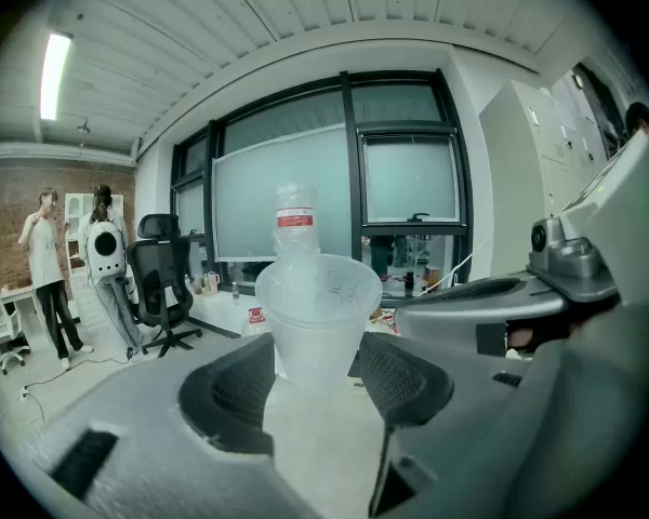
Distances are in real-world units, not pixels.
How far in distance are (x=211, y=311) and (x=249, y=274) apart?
604mm

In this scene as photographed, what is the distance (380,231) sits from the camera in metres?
1.250

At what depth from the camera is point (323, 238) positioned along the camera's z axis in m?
1.433

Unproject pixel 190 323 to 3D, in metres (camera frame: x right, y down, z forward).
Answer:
(-1.650, 0.816, 1.605)

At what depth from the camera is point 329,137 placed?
124.3 centimetres

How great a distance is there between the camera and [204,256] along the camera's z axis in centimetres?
191.4

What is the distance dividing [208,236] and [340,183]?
5.185 feet

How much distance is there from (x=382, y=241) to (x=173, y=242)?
175.2 centimetres

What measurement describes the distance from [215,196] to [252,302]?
4.372 ft

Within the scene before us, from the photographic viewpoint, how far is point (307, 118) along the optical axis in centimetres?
130.5

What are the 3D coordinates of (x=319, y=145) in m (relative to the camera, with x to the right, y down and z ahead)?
(-0.037, -1.024, 1.278)

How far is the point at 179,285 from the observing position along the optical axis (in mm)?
1095

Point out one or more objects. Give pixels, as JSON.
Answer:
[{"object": "cup", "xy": [318, 315]}]

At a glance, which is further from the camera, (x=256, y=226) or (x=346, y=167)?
(x=256, y=226)

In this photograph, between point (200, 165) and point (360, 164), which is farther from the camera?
point (200, 165)

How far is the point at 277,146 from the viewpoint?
1.371 metres

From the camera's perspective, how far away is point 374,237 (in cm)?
142.1

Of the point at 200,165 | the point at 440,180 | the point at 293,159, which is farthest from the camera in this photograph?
the point at 200,165
